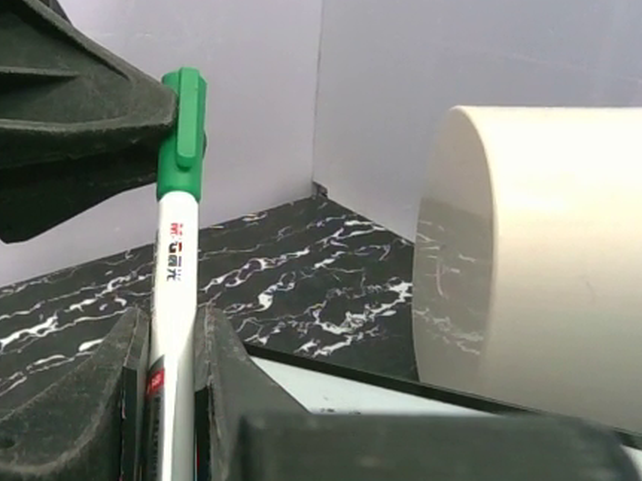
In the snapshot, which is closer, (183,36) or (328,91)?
(183,36)

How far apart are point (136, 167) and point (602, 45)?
1.901 ft

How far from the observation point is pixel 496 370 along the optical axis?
1.313 feet

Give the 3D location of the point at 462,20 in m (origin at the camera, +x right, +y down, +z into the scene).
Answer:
(0.149, -0.239, 0.737)

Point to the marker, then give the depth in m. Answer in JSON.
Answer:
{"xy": [173, 270], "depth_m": 0.139}

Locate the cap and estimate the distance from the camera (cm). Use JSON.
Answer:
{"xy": [182, 128], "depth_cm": 15.8}

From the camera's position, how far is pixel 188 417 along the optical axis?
11.8 cm

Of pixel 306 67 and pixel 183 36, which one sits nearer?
pixel 183 36

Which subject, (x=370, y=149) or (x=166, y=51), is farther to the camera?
(x=370, y=149)

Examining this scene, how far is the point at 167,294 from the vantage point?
5.32 inches

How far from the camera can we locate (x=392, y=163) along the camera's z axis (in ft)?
2.818

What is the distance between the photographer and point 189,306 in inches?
5.34

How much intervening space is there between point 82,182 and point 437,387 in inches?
6.71

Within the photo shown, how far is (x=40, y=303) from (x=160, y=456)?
588mm

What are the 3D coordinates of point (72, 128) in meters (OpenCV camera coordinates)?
(-0.062, -0.028, 0.154)

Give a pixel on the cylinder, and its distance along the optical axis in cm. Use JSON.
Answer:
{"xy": [617, 270], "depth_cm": 38.3}

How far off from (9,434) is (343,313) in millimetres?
608

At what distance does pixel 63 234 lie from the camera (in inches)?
28.88

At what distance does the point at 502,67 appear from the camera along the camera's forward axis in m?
0.716

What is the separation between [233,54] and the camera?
31.81 inches
